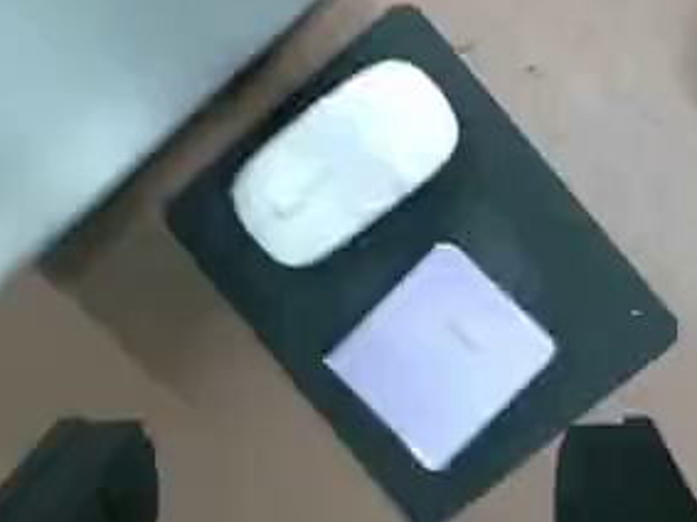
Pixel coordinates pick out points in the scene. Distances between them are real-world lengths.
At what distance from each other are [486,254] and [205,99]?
5.89 inches

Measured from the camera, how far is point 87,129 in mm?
411

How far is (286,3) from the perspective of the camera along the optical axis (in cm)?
42.4

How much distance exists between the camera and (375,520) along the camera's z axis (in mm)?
482

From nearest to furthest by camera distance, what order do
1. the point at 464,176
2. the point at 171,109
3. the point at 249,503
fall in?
the point at 171,109 < the point at 464,176 < the point at 249,503

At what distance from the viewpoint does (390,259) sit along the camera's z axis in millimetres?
462

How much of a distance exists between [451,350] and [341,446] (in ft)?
0.238

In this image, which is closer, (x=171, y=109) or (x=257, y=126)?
(x=171, y=109)

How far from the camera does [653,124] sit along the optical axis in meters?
0.435

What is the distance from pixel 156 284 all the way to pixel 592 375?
0.217 metres

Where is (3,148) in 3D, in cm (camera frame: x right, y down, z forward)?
(-14.4, -4.8, 40.8)

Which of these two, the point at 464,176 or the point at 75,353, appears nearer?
the point at 464,176

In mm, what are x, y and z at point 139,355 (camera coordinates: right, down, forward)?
(-103, 46, 490)

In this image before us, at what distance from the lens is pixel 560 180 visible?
1.460ft

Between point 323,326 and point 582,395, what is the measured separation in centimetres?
12.8

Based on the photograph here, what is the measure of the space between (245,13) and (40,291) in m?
0.180

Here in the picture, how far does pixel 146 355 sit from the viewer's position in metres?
0.489

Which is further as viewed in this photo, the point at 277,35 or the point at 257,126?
the point at 257,126

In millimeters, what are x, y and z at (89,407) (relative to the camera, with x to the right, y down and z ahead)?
(-128, 72, 498)

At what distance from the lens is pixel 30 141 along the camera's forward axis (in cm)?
40.9

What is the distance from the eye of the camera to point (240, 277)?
476 mm

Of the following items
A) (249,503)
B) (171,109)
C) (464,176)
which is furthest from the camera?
(249,503)

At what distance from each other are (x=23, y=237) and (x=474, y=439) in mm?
226
